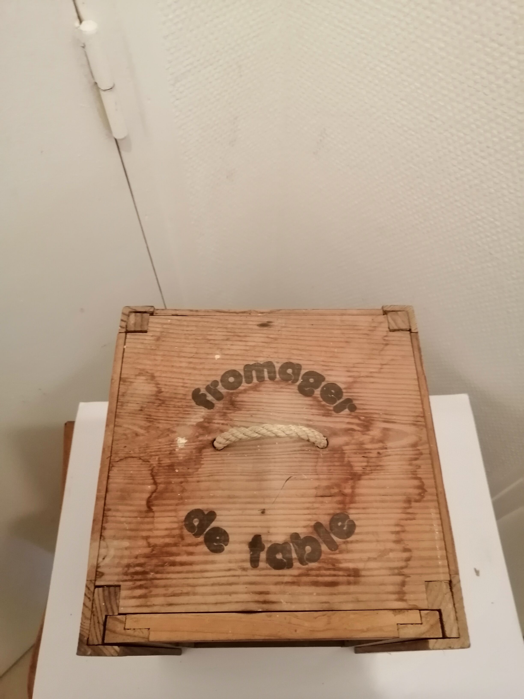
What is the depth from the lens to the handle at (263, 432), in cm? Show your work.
Edge pixels: (214, 440), (326, 437)
Real size across the line of sight ≈ 9.1 cm
Apparent size = √((326 − 214)² + (440 − 437)²) = 112 px
Focal length ≈ 520 px
Depth = focal length × real size ÷ apparent size = 520 × 9.1 ÷ 112 = 42.2 cm
